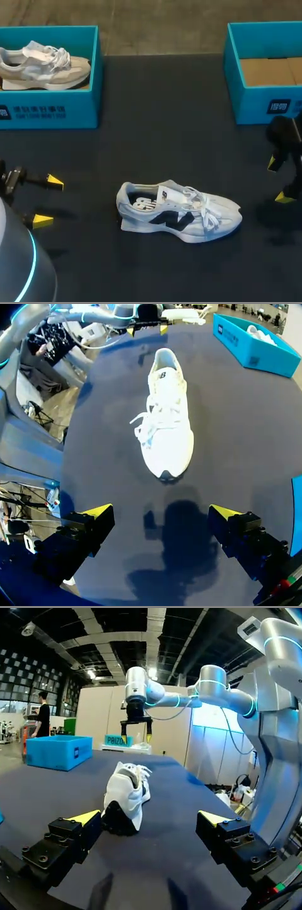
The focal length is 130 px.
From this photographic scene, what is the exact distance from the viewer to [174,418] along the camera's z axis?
22.2cm

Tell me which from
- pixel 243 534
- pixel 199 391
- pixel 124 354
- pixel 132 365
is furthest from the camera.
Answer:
pixel 124 354

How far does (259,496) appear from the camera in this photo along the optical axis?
203 millimetres

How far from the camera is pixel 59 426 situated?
159.1cm

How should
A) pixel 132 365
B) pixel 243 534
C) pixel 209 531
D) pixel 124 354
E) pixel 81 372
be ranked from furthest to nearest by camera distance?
pixel 81 372 > pixel 124 354 > pixel 132 365 > pixel 209 531 > pixel 243 534

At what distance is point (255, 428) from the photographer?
0.815ft

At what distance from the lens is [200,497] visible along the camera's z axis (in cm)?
23.7

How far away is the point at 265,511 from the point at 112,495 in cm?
34.7

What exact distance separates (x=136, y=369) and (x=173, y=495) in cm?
42.7

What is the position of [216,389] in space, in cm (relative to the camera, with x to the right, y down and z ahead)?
(17.9, -18.8, 30.7)

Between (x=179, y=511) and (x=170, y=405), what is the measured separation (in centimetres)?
20.2

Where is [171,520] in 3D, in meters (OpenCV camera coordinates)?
(0.039, 0.130, 0.236)

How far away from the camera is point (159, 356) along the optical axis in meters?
0.259

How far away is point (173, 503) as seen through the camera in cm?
24.6

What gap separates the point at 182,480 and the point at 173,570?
0.666 feet

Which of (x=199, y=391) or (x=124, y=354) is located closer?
(x=199, y=391)

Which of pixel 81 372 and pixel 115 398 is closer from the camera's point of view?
pixel 115 398

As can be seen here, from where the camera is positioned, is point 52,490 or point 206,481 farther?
point 52,490

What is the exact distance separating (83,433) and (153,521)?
0.311 meters

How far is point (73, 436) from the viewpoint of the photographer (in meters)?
0.371

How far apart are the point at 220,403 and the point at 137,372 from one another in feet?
0.953

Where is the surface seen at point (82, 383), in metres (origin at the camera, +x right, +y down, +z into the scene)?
(-0.924, -0.945, 1.405)

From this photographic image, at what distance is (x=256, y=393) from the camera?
275mm
